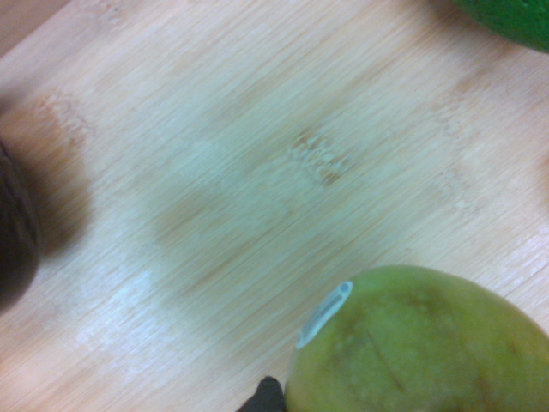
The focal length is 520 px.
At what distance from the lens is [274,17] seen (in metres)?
0.137

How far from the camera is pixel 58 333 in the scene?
0.142 metres

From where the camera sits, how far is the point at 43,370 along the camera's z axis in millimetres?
143

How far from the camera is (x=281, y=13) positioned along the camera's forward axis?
5.38 inches

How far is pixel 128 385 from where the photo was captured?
144 millimetres

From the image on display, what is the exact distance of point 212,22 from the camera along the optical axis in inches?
5.37

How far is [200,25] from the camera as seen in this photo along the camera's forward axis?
136mm
